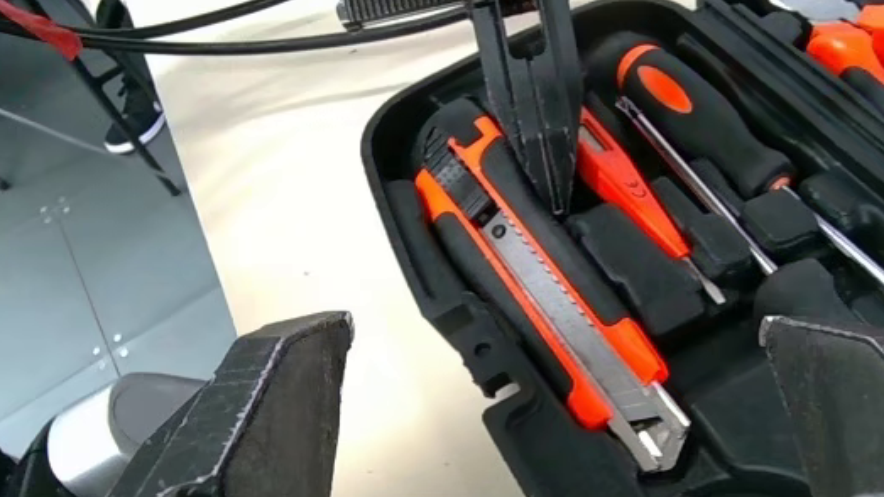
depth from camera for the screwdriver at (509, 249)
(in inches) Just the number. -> 8.7
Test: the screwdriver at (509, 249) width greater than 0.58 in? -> Yes.
